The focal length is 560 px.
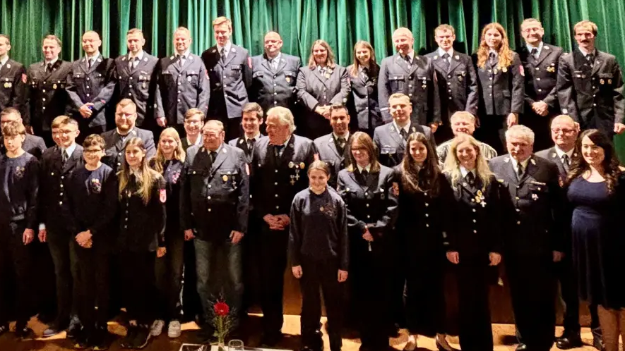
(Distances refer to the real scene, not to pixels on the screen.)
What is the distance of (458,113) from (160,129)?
2.67m

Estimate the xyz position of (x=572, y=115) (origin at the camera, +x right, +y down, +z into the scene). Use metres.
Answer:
(2.17, -0.53, 5.23)

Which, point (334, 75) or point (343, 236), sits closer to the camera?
point (343, 236)

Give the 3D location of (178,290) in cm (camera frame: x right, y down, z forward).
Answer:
(-105, 89, 433)

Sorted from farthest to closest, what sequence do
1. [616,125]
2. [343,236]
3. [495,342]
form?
1. [616,125]
2. [495,342]
3. [343,236]

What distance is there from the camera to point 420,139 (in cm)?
396

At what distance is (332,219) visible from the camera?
3723 mm

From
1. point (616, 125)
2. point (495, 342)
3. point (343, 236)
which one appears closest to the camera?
point (343, 236)

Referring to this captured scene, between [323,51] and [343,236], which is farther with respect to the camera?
[323,51]

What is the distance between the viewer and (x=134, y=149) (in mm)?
3901

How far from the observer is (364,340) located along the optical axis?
4096 millimetres

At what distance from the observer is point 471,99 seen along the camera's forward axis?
5244 millimetres

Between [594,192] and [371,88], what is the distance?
2.06 m

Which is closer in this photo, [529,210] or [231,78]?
[529,210]

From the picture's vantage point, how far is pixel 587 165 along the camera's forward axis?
12.6 feet

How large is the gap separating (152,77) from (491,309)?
3543 mm

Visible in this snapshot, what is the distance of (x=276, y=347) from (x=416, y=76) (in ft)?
8.66

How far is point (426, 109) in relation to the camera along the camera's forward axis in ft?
17.2

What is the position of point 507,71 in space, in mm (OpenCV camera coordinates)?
(1671, -931, 5239)

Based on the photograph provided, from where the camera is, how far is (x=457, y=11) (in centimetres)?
604

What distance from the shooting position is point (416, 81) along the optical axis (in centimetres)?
519

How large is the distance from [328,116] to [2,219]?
2.76 metres

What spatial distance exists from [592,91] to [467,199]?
2031 millimetres
